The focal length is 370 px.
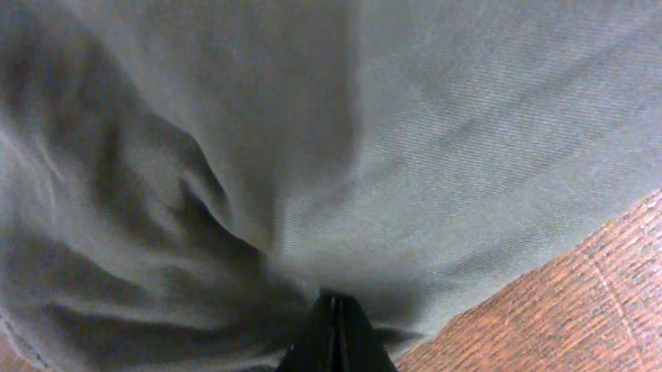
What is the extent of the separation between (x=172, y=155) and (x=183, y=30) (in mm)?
33

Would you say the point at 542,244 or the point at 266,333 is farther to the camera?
the point at 266,333

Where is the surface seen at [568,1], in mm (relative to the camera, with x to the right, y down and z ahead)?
(50, -39, 75)

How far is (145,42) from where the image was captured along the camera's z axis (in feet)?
0.315

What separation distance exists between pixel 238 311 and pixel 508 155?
84mm

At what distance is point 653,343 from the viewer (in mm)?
81

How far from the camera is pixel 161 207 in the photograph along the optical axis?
0.106 meters

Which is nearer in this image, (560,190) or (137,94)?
(560,190)

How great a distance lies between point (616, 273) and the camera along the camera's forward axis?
8.3 centimetres

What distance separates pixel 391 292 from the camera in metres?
0.093

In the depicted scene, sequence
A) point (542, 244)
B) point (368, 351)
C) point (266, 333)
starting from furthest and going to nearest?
point (266, 333), point (542, 244), point (368, 351)

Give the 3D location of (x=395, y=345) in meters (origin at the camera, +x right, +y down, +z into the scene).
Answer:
(0.017, 0.042, 0.096)

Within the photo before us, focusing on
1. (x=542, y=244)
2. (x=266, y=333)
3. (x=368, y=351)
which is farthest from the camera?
(x=266, y=333)

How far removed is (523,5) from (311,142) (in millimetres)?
56

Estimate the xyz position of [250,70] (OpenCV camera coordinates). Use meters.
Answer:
(-0.020, -0.029, 0.093)

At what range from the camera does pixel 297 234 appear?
0.093 m

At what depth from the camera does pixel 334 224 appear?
9.1 cm

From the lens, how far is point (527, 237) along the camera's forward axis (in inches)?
3.39

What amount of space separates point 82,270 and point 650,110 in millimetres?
159

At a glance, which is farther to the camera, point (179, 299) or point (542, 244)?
point (179, 299)

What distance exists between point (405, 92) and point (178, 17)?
61 millimetres

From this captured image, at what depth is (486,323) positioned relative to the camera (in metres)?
0.093

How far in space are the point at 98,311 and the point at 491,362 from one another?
0.119 meters
